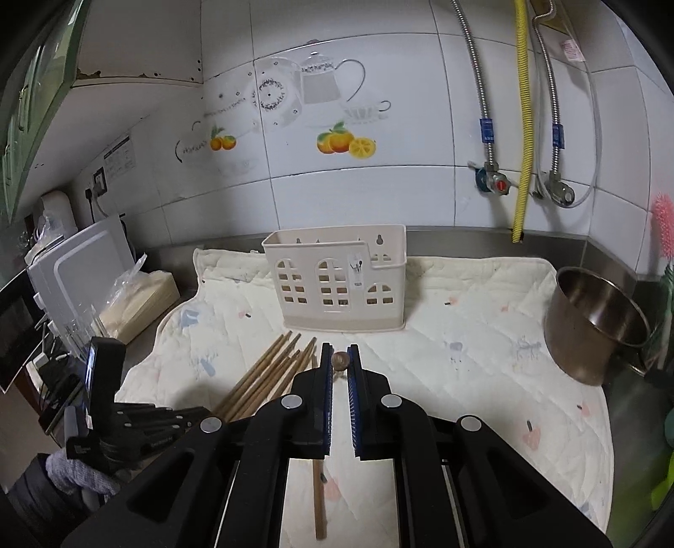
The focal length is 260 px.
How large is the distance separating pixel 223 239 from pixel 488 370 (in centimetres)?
53.3

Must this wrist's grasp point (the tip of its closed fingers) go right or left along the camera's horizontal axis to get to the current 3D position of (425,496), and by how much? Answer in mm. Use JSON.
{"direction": "right", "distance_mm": 19}

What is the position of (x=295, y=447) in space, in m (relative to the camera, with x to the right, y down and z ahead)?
(-0.012, 0.047, 0.065)

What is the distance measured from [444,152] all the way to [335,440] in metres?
0.434

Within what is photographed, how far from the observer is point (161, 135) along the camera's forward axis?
1.384ft

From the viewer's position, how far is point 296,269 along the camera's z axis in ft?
1.139

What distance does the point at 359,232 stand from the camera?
0.368 meters

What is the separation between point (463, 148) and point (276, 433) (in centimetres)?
44.9

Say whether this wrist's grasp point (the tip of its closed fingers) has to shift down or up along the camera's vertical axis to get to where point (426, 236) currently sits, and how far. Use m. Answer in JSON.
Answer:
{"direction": "up", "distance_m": 0.123}

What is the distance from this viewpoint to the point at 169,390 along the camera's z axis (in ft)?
0.976

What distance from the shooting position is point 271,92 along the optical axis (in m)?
0.355

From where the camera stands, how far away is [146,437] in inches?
5.65

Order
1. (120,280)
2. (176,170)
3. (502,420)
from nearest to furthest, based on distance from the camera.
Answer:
1. (502,420)
2. (120,280)
3. (176,170)

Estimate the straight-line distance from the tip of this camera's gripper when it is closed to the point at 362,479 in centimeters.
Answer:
15.3

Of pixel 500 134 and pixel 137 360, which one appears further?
pixel 137 360

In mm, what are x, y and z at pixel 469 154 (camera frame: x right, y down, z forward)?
(220, -217, 347)

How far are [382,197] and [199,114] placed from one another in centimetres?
41.4

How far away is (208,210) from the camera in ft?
1.649

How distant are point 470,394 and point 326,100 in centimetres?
47.6

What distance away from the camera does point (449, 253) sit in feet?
1.376

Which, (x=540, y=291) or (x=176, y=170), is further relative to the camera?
(x=176, y=170)

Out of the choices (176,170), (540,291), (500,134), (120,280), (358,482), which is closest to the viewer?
(358,482)

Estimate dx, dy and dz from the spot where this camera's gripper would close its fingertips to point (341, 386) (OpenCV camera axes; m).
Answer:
(0.005, 0.081, 0.161)

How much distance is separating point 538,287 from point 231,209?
2.039ft

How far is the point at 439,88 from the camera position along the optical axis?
0.986ft

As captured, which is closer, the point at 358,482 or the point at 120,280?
the point at 358,482

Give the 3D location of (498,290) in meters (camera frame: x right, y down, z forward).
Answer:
(0.284, 0.007, 0.392)
